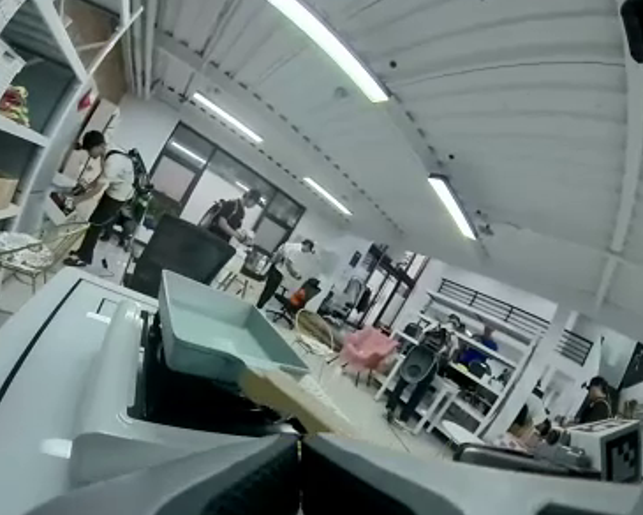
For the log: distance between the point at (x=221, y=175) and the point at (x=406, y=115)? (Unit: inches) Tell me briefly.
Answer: A string stretched from the point at (x=221, y=175) to the point at (x=406, y=115) would measure 143.3 in.
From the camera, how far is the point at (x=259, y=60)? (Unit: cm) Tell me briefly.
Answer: In this image, the depth of the point at (x=259, y=60) is roughly 279.4 cm.
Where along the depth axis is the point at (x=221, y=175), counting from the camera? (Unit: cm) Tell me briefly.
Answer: Relative to the camera, the point at (x=221, y=175) sits at a depth of 493.4 cm.
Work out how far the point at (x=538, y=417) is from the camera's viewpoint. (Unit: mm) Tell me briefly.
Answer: The point at (x=538, y=417) lies at roughly 2877 mm from the camera.
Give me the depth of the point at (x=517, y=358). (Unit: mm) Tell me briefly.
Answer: The point at (x=517, y=358) is at a depth of 3168 mm.
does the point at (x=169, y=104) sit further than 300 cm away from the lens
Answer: Yes.
